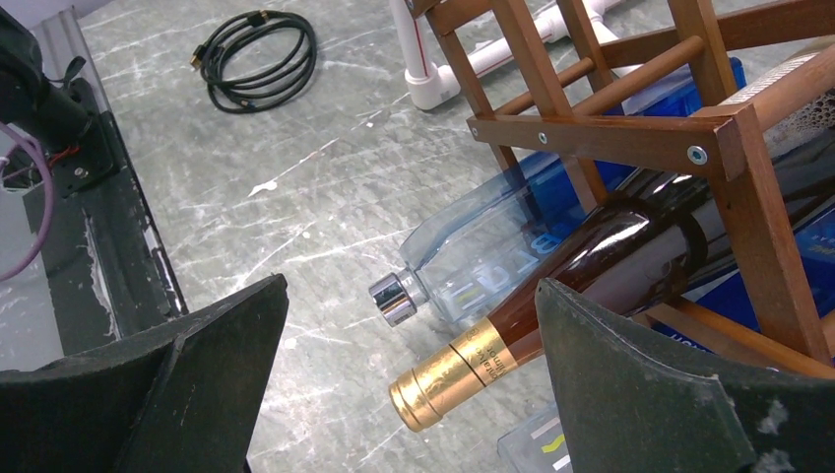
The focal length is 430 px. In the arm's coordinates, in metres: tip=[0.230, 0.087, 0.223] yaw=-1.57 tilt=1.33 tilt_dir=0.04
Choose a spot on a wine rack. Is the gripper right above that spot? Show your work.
Wine rack: at (705, 145)
Where the gripper would land: (463, 377)
Offset right in the image ≈ 0.104 m
Offset up in the image ≈ 0.041 m
Image right, in the arm's axes = (cos(yaw), sin(yaw)) = (cos(-1.57), sin(-1.57)) = (0.001, -1.000)
Image up, in the arm's axes = (-sin(yaw), cos(yaw)) = (1.000, 0.001)
Move = offset right × image right + offset up × image up = 0.104 × (0.001, -1.000) + 0.041 × (1.000, 0.001) = (0.041, -0.104) m
New position = tip + move = (0.230, 0.087) + (0.041, -0.104) = (0.271, -0.017) m
Distance to move = √(0.041² + (-0.104)²) = 0.112 m
Lined up (within 0.02 m)? 0.112 ≥ 0.02, so no
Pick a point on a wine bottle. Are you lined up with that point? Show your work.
Wine bottle: at (648, 248)
Where the gripper would land: (463, 377)
Offset right in the image ≈ 0.104 m
Offset up in the image ≈ 0.035 m
Image right, in the arm's axes = (cos(yaw), sin(yaw)) = (cos(-1.57), sin(-1.57)) = (0.001, -1.000)
Image up, in the arm's axes = (-sin(yaw), cos(yaw)) = (1.000, 0.001)
Move = offset right × image right + offset up × image up = 0.104 × (0.001, -1.000) + 0.035 × (1.000, 0.001) = (0.035, -0.104) m
New position = tip + move = (0.230, 0.087) + (0.035, -0.104) = (0.265, -0.017) m
Distance to move = √(0.035² + (-0.104)²) = 0.110 m
Lined up (within 0.02 m)? 0.110 ≥ 0.02, so no
